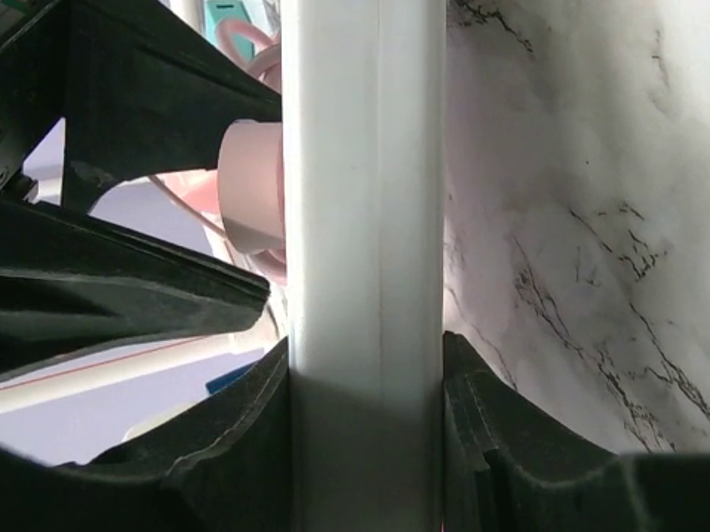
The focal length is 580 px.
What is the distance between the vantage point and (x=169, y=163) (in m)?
0.205

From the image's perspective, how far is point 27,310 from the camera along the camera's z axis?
0.481ft

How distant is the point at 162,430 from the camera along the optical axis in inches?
3.46

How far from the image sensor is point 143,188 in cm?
86.6

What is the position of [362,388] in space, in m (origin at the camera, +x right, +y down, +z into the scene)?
(0.002, 0.023, 0.110)

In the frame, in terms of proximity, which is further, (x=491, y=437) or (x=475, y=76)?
(x=475, y=76)

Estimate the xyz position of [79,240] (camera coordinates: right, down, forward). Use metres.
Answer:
(-0.059, -0.005, 0.131)

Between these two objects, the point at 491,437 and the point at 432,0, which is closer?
the point at 491,437

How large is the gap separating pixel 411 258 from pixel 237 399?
39 mm

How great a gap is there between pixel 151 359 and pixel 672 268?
54.7 cm

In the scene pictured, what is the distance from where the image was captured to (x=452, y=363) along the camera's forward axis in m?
0.117

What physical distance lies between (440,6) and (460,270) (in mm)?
114

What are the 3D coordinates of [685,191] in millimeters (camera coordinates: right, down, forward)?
(65, -15, 109)

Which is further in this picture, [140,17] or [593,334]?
[140,17]

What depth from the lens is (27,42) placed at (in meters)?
0.161

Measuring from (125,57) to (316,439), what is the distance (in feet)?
0.435

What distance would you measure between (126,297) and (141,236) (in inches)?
0.64

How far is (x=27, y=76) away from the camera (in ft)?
0.552

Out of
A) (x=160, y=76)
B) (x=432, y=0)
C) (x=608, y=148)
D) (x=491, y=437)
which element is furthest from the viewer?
(x=160, y=76)

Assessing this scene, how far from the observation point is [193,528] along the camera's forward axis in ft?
0.206

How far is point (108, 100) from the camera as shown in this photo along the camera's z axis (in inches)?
7.59

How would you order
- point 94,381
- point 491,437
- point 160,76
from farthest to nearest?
point 94,381 > point 160,76 > point 491,437

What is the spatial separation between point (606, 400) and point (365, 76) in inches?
4.03
